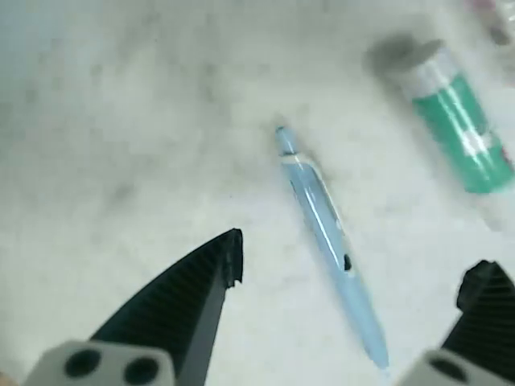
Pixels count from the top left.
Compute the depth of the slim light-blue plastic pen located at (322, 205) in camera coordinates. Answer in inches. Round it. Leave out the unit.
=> 7
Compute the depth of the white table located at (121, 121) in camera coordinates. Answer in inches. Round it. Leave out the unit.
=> 6
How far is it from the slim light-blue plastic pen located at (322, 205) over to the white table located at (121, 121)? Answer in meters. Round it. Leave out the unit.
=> 0.10
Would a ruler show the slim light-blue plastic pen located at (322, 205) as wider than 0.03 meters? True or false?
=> False.
